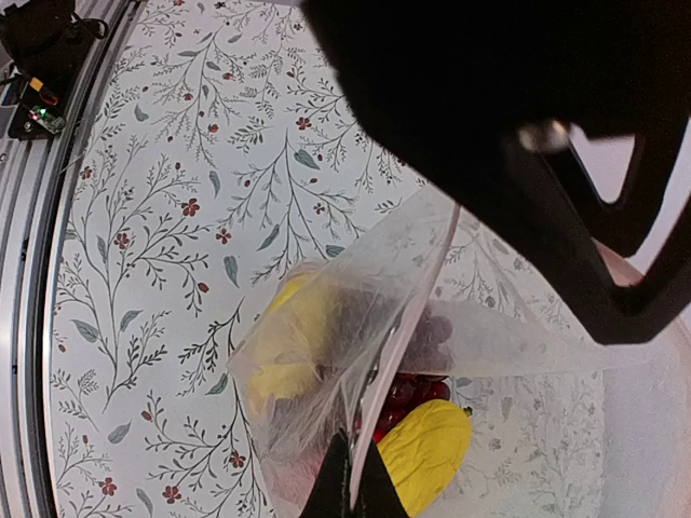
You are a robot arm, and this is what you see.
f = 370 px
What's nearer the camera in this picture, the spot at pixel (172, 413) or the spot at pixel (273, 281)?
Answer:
spot at pixel (172, 413)
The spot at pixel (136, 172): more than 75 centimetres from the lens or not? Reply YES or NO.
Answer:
NO.
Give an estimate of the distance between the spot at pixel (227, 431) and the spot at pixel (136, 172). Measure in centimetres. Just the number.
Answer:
27.1
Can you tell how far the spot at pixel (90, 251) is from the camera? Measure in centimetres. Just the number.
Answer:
29.7
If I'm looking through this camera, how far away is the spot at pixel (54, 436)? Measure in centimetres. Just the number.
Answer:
23.8
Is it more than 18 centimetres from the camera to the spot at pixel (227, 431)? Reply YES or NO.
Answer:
YES.
